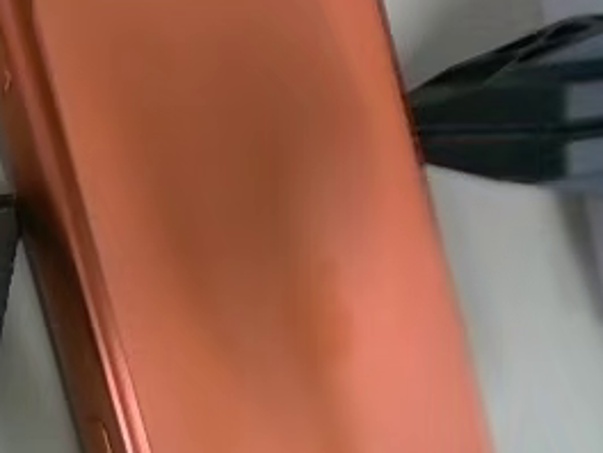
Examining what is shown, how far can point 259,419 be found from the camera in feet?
0.37

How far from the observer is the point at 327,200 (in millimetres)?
126

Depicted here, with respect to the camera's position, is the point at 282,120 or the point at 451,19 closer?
the point at 282,120

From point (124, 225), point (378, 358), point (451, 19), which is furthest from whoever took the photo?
point (451, 19)

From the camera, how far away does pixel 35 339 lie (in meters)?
0.10

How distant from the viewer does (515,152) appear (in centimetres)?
15.5

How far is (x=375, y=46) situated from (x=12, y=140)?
6.5 cm

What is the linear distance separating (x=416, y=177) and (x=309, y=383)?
4.3cm

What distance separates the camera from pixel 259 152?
0.12m

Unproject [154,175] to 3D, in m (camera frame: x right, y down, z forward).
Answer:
(-0.017, -0.006, 0.102)

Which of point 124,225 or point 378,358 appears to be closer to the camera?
point 124,225

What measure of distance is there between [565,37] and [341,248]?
6.7 centimetres

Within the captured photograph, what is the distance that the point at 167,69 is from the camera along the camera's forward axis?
0.344 ft

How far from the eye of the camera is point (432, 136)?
0.15m

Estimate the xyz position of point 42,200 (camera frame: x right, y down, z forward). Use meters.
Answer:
(-0.028, -0.003, 0.095)

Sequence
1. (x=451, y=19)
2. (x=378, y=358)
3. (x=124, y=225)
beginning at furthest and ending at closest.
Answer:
(x=451, y=19), (x=378, y=358), (x=124, y=225)

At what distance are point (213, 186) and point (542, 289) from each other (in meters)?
0.12

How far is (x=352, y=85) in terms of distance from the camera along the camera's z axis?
13.4 cm

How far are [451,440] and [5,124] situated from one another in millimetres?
84

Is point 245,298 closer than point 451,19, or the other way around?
point 245,298

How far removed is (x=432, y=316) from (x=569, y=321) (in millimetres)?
79

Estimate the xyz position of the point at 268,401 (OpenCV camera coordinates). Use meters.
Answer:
(-0.004, 0.021, 0.113)

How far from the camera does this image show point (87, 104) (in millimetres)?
96
